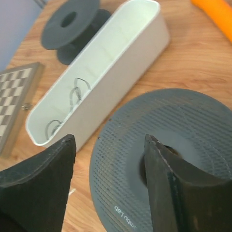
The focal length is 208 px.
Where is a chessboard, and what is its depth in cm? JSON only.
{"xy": [0, 108], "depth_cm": 60.3}
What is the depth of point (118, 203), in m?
0.254
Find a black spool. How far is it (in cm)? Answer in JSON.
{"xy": [193, 130], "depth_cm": 23.1}
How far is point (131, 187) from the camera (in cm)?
25.3
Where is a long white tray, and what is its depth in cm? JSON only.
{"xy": [130, 46], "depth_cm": 35.6}
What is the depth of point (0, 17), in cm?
77.1
